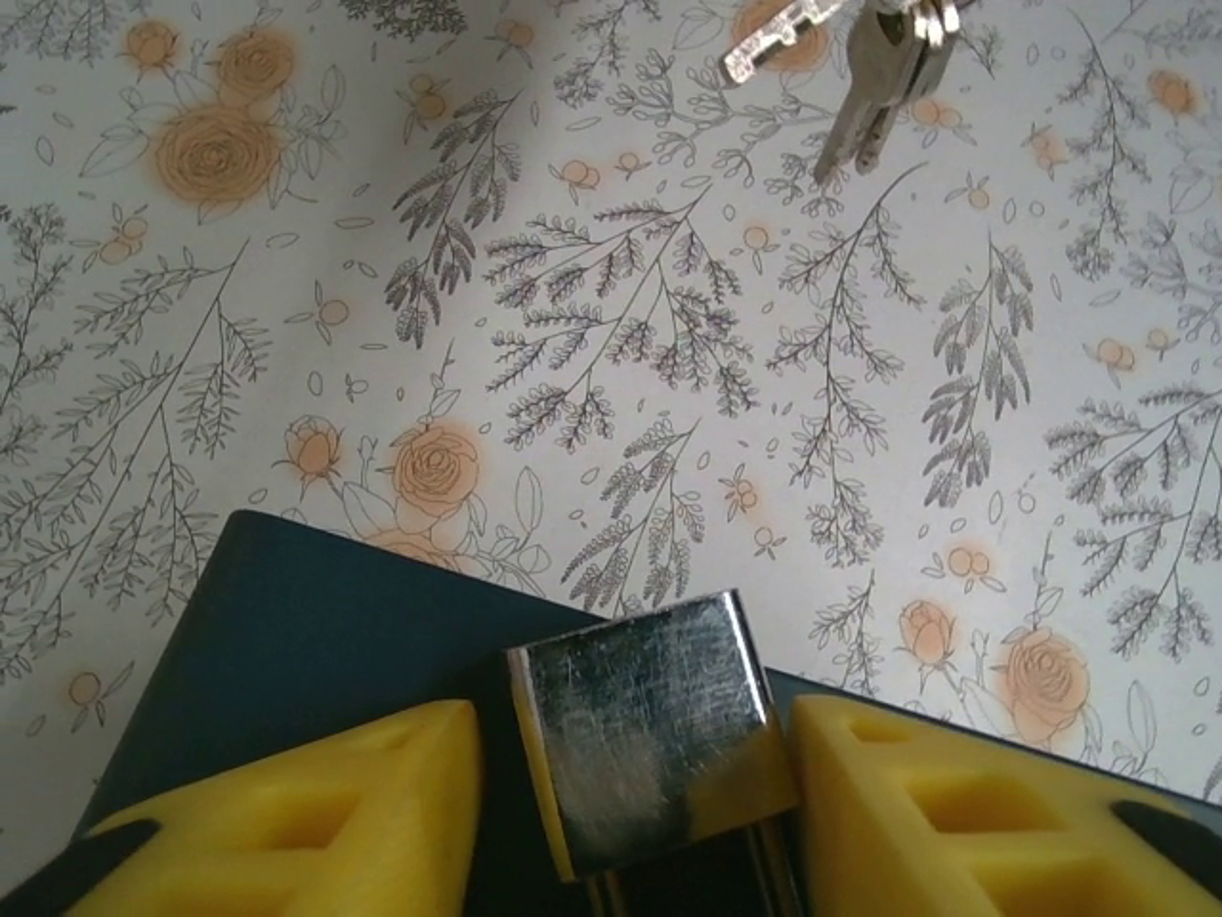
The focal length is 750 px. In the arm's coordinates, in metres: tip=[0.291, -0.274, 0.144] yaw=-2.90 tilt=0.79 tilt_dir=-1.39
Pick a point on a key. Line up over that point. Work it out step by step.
Key: at (884, 48)
Spot straight below the gripper: (631, 732)
Offset right in the picture ≈ 0.039 m
Offset up in the picture ≈ 0.094 m
Picture right, in the arm's axes = (cos(yaw), sin(yaw)) = (cos(-2.90), sin(-2.90)) = (-0.971, -0.239)
Picture up, in the arm's axes = (-sin(yaw), cos(yaw)) = (0.239, -0.971)
Move = offset right × picture right + offset up × picture up = 0.039 × (-0.971, -0.239) + 0.094 × (0.239, -0.971) = (-0.015, -0.101) m
New position = tip + move = (0.291, -0.274) + (-0.015, -0.101) = (0.276, -0.375) m
Distance to move = √((-0.015)² + (-0.101)²) = 0.102 m
Lined up to begin with (within 0.02 m)? 0.102 ≥ 0.02, so no
